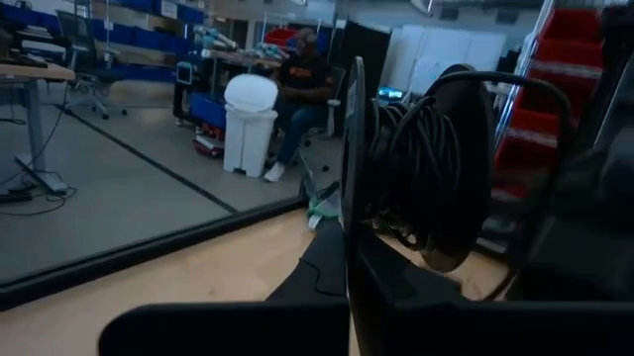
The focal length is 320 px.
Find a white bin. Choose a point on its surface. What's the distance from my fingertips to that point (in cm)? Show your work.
Where the fingertips would meet: at (348, 236), depth ≈ 11.0 cm
White bin: at (252, 89), depth ≈ 266.6 cm
Forward = object depth − fingertip depth = 266.6 − 11.0 = 255.6 cm
Right of the fingertips ≈ -56.7 cm
Down from the fingertips ≈ -77.8 cm
Distance = √(forward² + right² + down²) = √(255.6² + (-56.7)² + (-77.8)²) = 273.1 cm
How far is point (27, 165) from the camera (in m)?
2.146
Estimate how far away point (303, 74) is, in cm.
303.9
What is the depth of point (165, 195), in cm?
223.2
